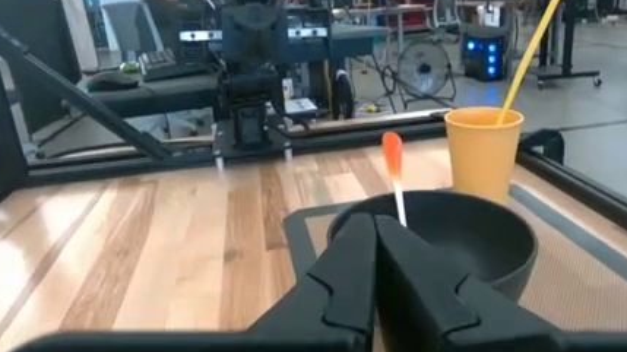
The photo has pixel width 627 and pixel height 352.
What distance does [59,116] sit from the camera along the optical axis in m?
3.544

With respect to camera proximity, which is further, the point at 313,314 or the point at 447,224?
the point at 447,224

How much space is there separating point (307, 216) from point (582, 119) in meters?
3.758

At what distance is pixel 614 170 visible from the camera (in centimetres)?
272.8

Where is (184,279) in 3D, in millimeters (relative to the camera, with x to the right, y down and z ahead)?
(-121, 97, 456)

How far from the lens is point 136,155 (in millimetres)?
766

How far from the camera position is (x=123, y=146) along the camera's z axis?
811mm

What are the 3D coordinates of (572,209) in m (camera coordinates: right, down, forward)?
(0.283, 0.037, 0.511)

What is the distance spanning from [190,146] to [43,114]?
3.194 metres

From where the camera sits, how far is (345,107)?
1640 mm

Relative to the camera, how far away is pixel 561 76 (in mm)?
4658

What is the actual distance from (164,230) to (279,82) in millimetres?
298

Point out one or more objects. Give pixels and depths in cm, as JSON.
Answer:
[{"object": "bowl", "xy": [459, 238], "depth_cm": 39.0}]

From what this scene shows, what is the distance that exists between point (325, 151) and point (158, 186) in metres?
0.260

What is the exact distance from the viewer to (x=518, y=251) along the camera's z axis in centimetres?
33.5

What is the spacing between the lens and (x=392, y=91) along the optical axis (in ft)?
13.768

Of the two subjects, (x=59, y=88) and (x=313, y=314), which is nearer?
(x=313, y=314)

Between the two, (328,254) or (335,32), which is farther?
(335,32)
